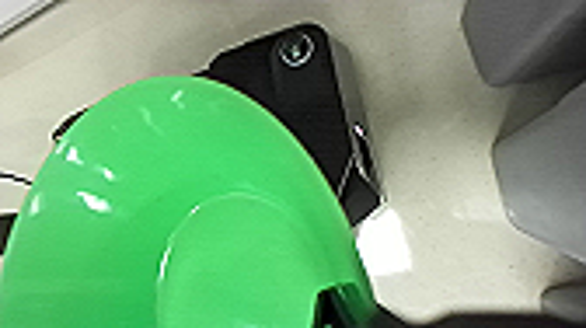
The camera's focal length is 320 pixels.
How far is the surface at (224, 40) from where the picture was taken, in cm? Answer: 95.1 centimeters
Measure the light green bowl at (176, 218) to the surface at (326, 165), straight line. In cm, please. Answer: 31.6 centimeters
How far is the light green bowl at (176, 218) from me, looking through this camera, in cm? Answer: 18.8 centimeters
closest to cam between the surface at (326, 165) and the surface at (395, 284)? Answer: the surface at (326, 165)
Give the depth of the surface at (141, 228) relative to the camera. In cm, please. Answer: 18.4 centimeters
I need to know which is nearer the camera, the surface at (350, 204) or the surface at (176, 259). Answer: the surface at (176, 259)
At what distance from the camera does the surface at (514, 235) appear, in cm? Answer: 66.8 centimeters
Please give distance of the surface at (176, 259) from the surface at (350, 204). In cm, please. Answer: 35.5 centimeters
